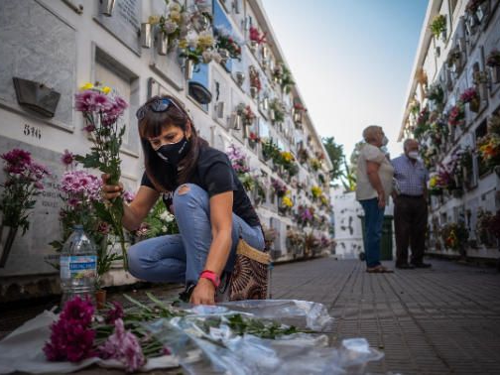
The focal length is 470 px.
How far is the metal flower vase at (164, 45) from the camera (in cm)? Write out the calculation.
Endpoints: (163, 32), (163, 55)
Actual size ≈ 35.8 cm
Size in pixels = 55 - 32 = 23 px
Distance from the camera = focal length × actual size / size in pixels = 470 × 35.8 / 23 = 731.6 cm
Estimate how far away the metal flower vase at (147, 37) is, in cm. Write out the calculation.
Endpoints: (146, 22), (146, 48)
Actual size ≈ 37.9 cm
Size in pixels = 48 - 22 = 26 px
Distance from the camera = focal length × actual size / size in pixels = 470 × 37.9 / 26 = 685.1 cm
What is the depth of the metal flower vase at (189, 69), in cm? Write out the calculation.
Endpoints: (189, 59), (189, 79)
Actual size ≈ 37.7 cm
Size in pixels = 79 - 59 = 20 px
Distance from the camera = focal length × actual size / size in pixels = 470 × 37.7 / 20 = 886.0 cm
